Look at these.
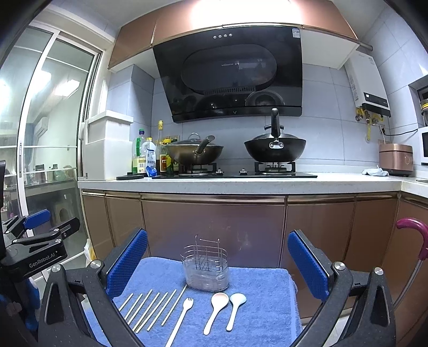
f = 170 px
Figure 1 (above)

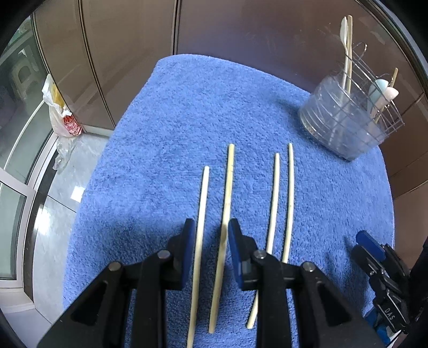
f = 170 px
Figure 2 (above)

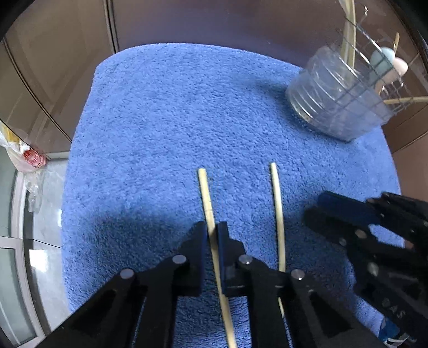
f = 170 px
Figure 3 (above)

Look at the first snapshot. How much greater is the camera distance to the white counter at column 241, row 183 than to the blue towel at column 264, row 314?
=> Subtracting the depth of the blue towel at column 264, row 314 from that of the white counter at column 241, row 183 gives 20.4 cm.
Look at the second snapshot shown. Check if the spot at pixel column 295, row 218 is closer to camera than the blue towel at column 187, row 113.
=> Yes
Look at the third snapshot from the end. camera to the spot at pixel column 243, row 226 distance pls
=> The estimated depth of the spot at pixel column 243, row 226 from the camera is 55.3 cm.
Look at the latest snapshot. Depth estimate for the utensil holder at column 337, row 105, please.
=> From the lens, the utensil holder at column 337, row 105 is about 13.1 cm away.
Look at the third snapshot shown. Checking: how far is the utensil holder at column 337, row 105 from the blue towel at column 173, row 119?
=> The utensil holder at column 337, row 105 and the blue towel at column 173, row 119 sit about 16.5 cm from each other.
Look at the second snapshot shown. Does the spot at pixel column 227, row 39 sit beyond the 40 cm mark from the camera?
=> No
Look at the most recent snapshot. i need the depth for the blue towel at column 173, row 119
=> Along the camera's viewing axis, the blue towel at column 173, row 119 is 14.4 cm out.
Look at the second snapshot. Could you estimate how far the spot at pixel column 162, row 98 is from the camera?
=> The spot at pixel column 162, row 98 has a depth from the camera of 18.7 cm.
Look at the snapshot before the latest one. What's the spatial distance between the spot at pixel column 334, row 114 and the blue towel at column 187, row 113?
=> The vector from the spot at pixel column 334, row 114 to the blue towel at column 187, row 113 has a length of 19.0 cm.
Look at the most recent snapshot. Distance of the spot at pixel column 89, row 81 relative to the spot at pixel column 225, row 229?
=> The spot at pixel column 225, row 229 and the spot at pixel column 89, row 81 are 35.3 cm apart.
